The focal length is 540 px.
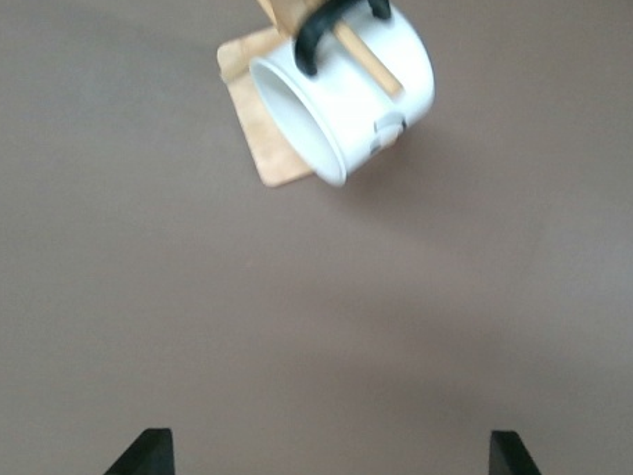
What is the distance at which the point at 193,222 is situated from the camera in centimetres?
61.7

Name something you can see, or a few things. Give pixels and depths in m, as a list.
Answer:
- mug (351, 92): 0.317 m

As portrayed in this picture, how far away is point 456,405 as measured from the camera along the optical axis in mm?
619

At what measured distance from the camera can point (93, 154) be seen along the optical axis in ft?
2.023

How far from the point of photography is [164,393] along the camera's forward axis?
623 millimetres

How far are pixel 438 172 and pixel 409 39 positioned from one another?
304 millimetres

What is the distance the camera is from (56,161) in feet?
2.025

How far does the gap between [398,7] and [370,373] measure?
0.418 meters

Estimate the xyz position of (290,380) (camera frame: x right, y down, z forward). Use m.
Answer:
(-0.030, 0.165, 0.621)

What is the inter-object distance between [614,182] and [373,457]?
0.434 m

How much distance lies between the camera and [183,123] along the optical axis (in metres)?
0.614

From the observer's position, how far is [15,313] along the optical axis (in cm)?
62.3

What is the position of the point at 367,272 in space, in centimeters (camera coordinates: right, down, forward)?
(6.0, 4.0, 61.6)

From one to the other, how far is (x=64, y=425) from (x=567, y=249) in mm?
615

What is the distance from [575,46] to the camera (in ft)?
1.973
